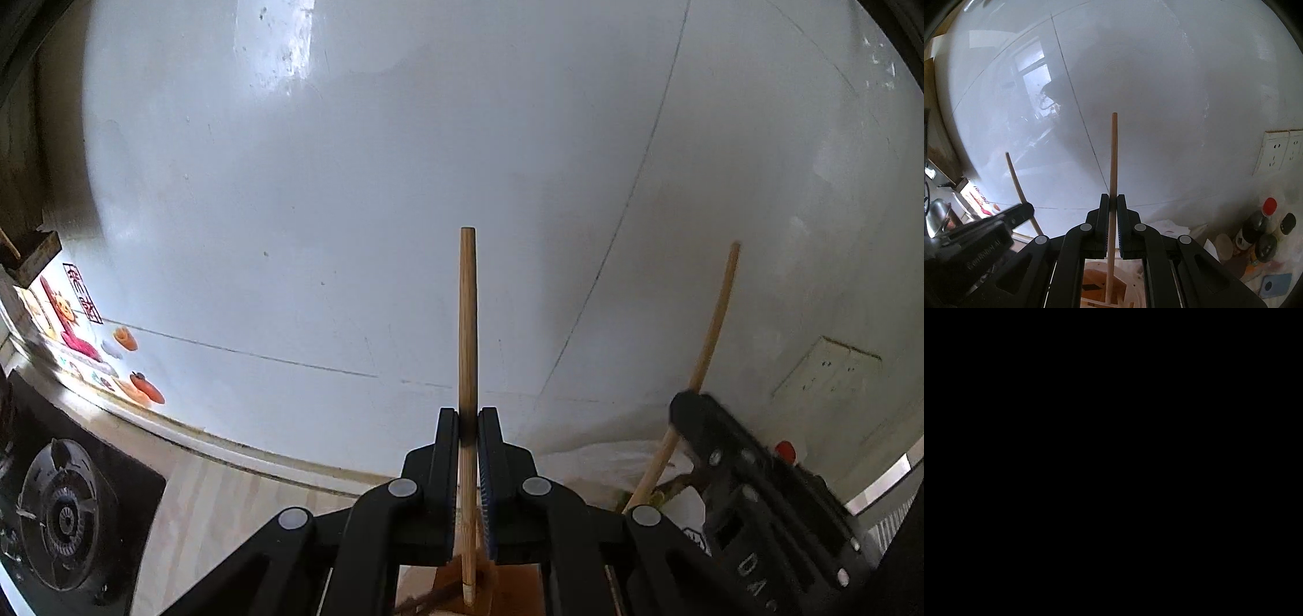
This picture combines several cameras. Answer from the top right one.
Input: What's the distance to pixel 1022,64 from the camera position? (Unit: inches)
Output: 4.8 in
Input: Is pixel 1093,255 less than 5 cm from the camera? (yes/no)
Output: no
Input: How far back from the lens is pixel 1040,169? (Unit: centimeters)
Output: 21.1 cm
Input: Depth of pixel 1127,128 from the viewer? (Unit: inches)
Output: 6.2 in
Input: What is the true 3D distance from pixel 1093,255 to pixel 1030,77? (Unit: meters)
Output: 0.187 m
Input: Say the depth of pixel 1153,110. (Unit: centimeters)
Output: 14.2 cm
